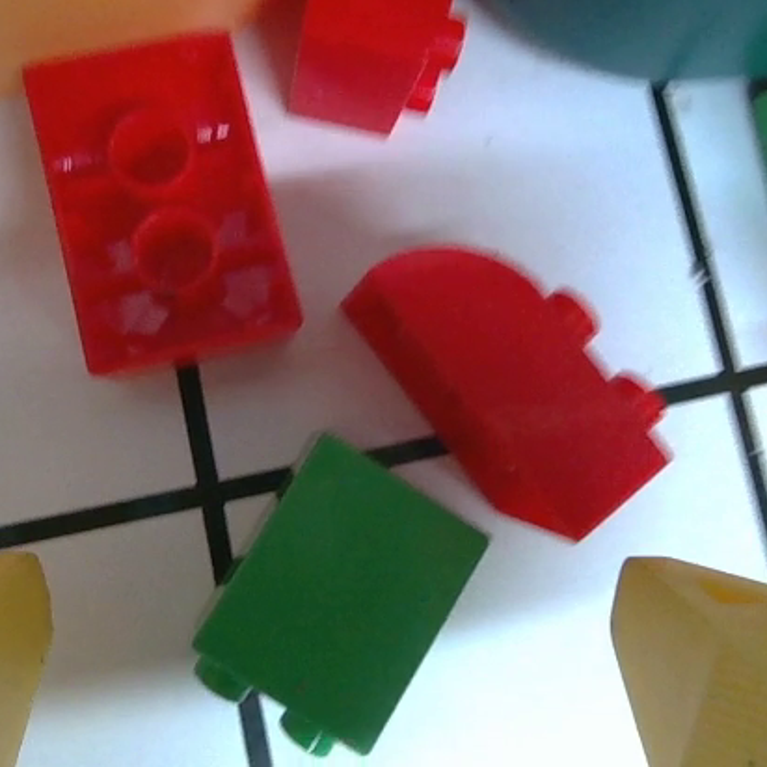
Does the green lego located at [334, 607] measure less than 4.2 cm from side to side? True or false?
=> True.
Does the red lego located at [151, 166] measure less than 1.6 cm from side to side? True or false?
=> False.
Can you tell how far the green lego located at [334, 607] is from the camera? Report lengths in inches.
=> Around 4.4 in.
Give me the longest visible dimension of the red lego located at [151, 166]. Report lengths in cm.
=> Around 4.8 cm.
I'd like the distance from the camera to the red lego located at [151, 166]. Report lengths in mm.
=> Around 111 mm.
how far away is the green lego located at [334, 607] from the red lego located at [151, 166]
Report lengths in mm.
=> Around 72 mm.
